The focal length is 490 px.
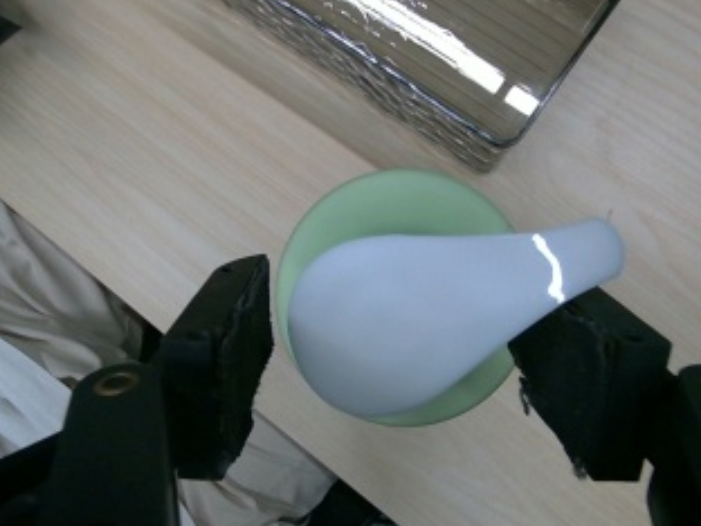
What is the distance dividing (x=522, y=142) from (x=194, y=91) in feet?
0.763

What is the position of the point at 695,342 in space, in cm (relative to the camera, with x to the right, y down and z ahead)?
(21.5, 5.0, 30.3)

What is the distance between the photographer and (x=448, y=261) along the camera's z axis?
86mm

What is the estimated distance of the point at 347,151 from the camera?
335 millimetres

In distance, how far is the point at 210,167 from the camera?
349 mm

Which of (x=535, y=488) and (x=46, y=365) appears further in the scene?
(x=46, y=365)

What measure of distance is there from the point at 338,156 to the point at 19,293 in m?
0.284

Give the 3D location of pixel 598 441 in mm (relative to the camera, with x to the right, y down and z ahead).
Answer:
(38, 28, 75)

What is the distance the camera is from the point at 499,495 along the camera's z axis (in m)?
0.319

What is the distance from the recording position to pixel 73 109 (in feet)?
1.199

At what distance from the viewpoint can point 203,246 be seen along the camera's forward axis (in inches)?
13.74

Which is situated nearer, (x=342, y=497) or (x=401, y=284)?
(x=401, y=284)

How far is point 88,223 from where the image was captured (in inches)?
14.26

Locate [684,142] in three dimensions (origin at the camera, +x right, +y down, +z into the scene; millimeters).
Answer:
(210, -76, 306)

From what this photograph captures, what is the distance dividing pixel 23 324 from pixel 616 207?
0.446 meters

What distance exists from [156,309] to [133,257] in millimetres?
42

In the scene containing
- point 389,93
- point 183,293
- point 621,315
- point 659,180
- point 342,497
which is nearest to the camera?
point 621,315

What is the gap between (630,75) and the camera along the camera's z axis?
31.1 centimetres

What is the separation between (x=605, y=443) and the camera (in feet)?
0.246

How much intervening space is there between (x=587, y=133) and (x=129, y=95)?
0.322 meters

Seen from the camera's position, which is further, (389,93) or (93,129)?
(93,129)

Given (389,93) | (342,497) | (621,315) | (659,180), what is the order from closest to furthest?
1. (621,315)
2. (389,93)
3. (659,180)
4. (342,497)

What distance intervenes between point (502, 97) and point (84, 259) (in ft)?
1.050
